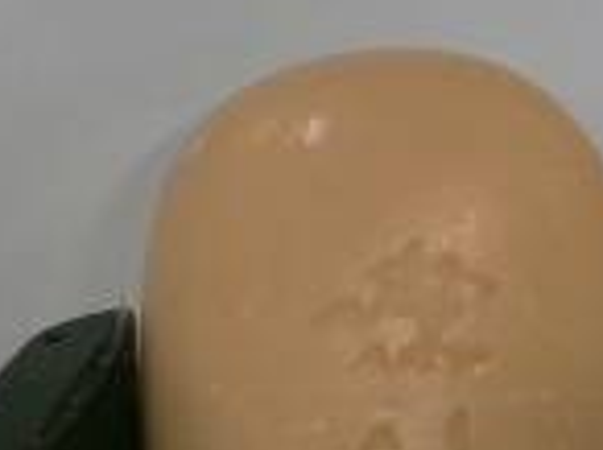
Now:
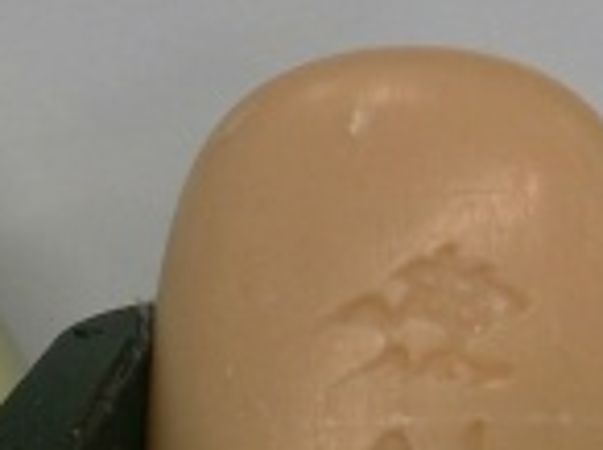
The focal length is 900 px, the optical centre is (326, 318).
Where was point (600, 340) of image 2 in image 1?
moved
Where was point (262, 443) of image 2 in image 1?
moved
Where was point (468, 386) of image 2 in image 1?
moved
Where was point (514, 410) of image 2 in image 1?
moved
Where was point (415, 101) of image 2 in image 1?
moved
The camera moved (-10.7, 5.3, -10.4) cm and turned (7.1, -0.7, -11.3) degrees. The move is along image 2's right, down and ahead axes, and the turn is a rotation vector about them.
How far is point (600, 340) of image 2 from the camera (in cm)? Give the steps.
In image 1: it moved, so can't triangulate
Estimated depth ≈ 8.0 cm
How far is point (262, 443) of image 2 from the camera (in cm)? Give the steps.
In image 1: it moved, so can't triangulate
Estimated depth ≈ 7.7 cm
